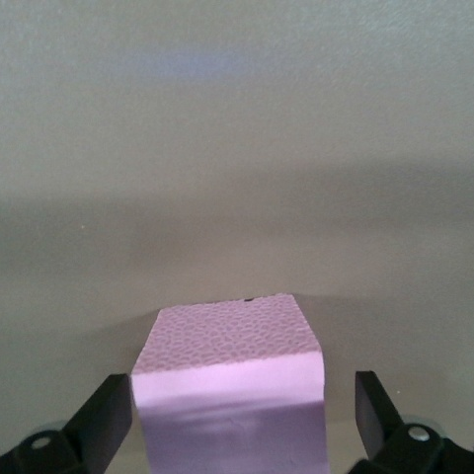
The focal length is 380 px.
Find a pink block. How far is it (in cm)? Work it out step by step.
Location: (229, 374)
Edge pixels: (133, 392), (323, 383)
Apparent size = √((323 - 133)² + (392 - 383)²) = 190 px
Physical size ≈ 6.1 cm
Distance = focal length × physical size / apparent size = 380 × 6.1 / 190 = 12.2 cm
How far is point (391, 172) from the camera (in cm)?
16.3
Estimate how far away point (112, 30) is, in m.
0.133
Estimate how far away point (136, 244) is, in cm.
15.8
